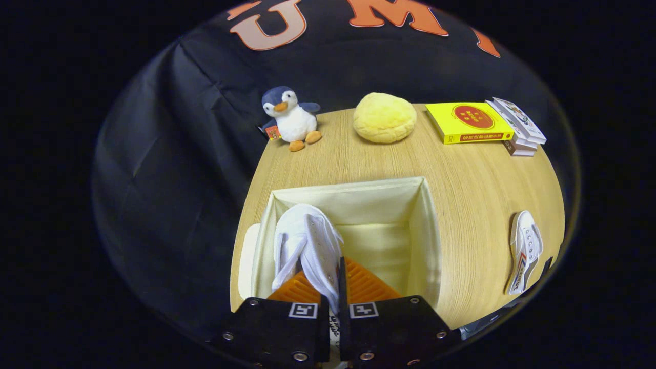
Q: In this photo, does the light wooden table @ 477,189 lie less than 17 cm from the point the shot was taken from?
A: No.
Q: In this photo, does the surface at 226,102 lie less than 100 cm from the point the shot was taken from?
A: Yes.
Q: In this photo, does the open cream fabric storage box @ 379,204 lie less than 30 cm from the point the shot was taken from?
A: Yes.
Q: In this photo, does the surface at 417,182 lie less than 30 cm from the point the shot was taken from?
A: Yes.
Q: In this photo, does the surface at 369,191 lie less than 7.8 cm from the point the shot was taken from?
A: No.
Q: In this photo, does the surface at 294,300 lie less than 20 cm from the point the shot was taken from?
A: Yes.
